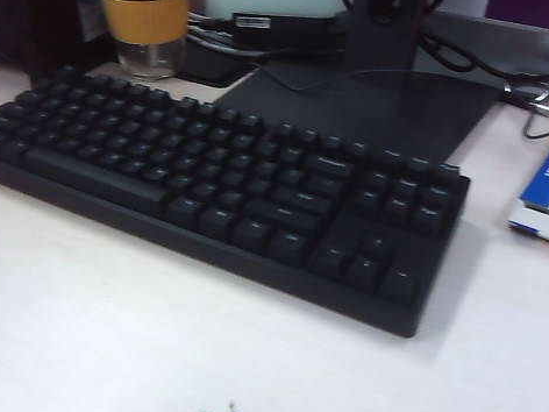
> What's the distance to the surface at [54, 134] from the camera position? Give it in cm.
I'd estimate 41.2 cm.
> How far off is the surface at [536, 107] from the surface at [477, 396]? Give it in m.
Straight line: 0.389 m.
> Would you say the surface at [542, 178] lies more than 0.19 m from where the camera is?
Yes.
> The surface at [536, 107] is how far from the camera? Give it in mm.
It's about 550 mm away.
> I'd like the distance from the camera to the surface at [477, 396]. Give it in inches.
Roughly 10.2 in from the viewpoint.
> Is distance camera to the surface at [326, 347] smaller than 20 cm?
No.
